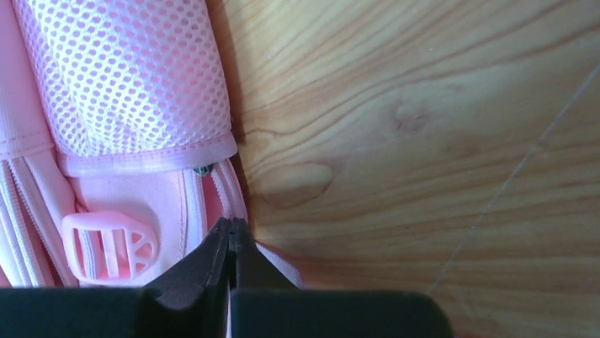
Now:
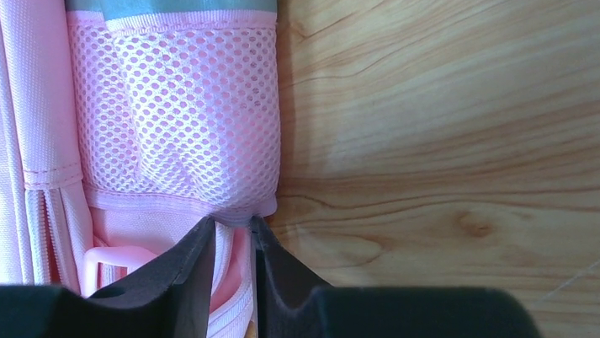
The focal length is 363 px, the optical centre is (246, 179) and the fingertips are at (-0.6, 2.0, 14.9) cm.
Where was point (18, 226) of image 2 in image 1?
out of view
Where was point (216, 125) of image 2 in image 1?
[149, 76]
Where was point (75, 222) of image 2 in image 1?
[45, 190]
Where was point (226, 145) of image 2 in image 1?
[165, 95]
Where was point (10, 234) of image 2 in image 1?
out of view
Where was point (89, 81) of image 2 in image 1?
[34, 45]
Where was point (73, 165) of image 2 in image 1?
[36, 134]
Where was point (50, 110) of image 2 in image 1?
out of view
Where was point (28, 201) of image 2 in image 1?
out of view
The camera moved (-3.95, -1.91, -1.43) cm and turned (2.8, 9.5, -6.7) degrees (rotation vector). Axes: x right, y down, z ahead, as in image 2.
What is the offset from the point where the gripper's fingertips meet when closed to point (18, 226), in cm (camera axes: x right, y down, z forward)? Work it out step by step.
Match in image 1: out of view, so can't triangulate
Depth by eye ≈ 15.0 cm
Right of the camera ≈ -9.6 cm
Down from the camera ≈ 2.0 cm
From the fingertips = (right, down, depth) - fingertips = (-9.6, 2.0, 15.0) - (-0.6, 2.0, 14.9) = (-9.0, 0.0, 0.1) cm
Between the fingers? no
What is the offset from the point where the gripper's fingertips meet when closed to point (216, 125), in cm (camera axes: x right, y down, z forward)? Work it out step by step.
Match in image 1: (149, 76)
Lens distortion: small
Corrected for the turn = (149, 76) rotated by (-2.8, -9.5, 6.7) degrees = (95, 75)
Disparity in x = 95 - 216 = -121 px
Pixels from centre = 95 - 246 = -151 px
Depth = (focal length × move right - pixels from centre × move ahead) / disparity = (363 × (-3.95) - (-151) × (-1.43)) / (-121) = (-1433.85 - 215.93) / (-121) = -1649.78 / (-121) = 13.6 cm
Right of the camera = (x - centre x) × depth / focal length = (216 - 246) × 13.6 / 363 = -1.1 cm
Down from the camera = (y - centre y) × depth / focal length = (125 - 179) × 13.6 / 363 = -2.0 cm
From the fingertips = (right, down, depth) - fingertips = (-1.1, -2.0, 13.6) - (-0.6, 2.0, 14.9) = (-0.5, -4.0, -1.3) cm
Between the fingers? no
